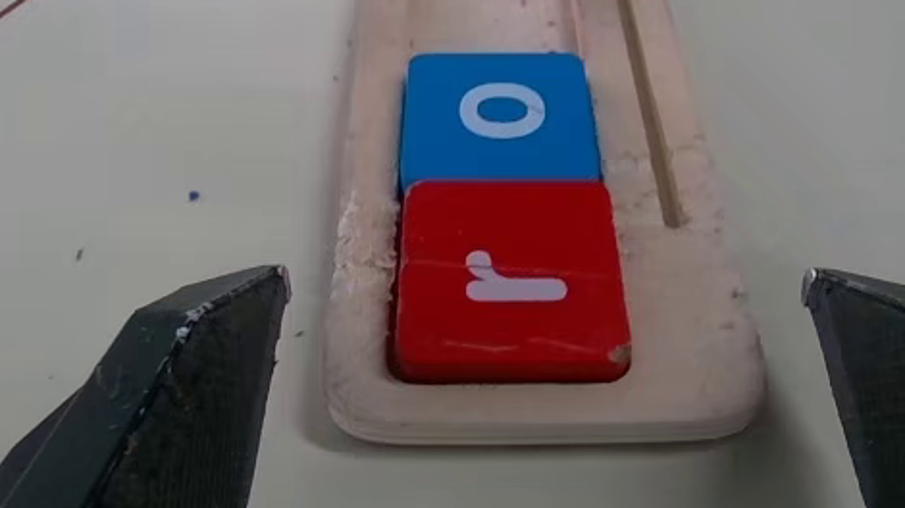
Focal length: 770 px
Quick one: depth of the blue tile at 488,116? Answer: Roughly 12.7cm
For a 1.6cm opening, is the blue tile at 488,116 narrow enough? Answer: No
